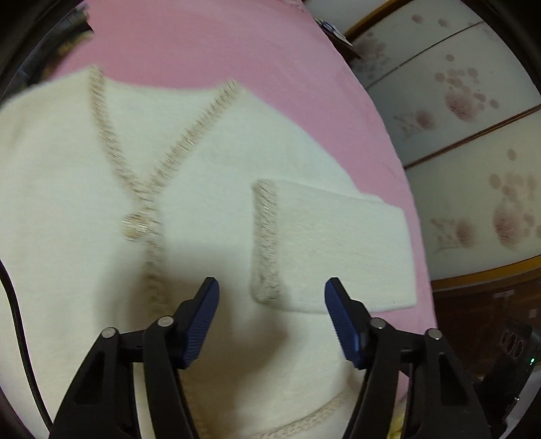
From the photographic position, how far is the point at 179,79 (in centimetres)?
18.9

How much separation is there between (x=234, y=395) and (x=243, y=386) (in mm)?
12

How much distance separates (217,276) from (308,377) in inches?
5.26

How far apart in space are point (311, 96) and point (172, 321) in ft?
1.312

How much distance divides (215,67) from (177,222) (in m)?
0.244

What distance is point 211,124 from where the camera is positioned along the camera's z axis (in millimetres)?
184

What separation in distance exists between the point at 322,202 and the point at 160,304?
0.193 meters

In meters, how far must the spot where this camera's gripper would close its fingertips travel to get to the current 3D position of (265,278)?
0.039

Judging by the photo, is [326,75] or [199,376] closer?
[199,376]

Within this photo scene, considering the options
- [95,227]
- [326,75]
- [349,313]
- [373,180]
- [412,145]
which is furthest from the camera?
[412,145]

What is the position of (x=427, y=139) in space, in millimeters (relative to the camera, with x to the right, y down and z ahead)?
(922, -517, 857)

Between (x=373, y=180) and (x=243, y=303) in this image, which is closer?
(x=243, y=303)

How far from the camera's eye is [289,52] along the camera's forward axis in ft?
1.170

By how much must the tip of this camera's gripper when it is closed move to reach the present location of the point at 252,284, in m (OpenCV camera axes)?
(-0.013, 0.010, 0.031)

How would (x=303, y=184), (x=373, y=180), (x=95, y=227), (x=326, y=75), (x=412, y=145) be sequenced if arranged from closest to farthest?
1. (x=95, y=227)
2. (x=303, y=184)
3. (x=373, y=180)
4. (x=326, y=75)
5. (x=412, y=145)

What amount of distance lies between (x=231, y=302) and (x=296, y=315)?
2.41 inches

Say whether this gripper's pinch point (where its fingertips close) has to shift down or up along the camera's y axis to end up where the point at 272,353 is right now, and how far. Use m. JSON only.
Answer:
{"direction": "down", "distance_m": 0.070}

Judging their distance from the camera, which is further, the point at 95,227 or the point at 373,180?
the point at 373,180

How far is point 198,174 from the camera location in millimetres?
165

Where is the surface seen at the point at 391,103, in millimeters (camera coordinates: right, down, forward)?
(818, -840, 1015)

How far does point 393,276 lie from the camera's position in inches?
10.26

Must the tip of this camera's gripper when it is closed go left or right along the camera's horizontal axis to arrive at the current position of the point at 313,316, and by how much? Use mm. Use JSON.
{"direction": "right", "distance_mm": 43}

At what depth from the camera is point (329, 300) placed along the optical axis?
104 mm

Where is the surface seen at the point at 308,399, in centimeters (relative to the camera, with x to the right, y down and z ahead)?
(3.9, 17.0, 15.1)

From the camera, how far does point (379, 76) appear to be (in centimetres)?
104.1

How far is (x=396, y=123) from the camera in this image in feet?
3.347

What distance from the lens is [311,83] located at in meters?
0.346
